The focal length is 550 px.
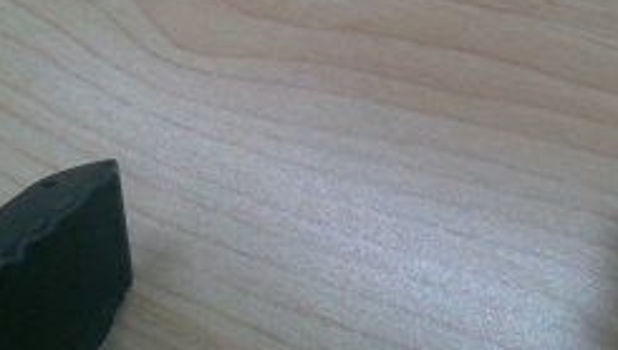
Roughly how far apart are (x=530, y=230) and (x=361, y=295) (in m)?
0.03

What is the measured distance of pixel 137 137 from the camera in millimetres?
111

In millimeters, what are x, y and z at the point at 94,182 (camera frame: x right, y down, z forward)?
(-29, 1, 78)

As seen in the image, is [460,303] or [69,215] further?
[460,303]

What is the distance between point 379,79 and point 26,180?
7.2cm

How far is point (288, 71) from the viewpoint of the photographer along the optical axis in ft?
0.38

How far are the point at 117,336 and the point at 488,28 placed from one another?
95 millimetres

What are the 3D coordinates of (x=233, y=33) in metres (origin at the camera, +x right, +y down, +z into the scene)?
(-0.016, -0.031, 0.120)

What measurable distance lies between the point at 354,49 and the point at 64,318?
0.08 m

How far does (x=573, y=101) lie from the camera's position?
0.11 m

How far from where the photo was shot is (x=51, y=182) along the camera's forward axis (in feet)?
0.26

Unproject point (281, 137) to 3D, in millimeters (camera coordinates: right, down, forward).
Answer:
(-5, -8, 109)

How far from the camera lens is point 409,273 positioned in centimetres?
9.7

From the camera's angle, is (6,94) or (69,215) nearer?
(69,215)

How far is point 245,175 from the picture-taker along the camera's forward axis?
4.19 inches

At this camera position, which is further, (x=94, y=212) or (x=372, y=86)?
(x=372, y=86)

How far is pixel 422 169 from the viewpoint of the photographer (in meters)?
0.10

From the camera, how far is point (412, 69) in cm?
11.4

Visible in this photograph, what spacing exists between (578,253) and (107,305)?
0.08 meters

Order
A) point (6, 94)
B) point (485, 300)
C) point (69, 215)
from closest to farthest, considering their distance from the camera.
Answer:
point (69, 215) → point (485, 300) → point (6, 94)

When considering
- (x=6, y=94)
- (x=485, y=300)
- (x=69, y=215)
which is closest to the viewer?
(x=69, y=215)

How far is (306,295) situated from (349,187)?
0.071ft

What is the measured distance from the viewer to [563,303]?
93 mm
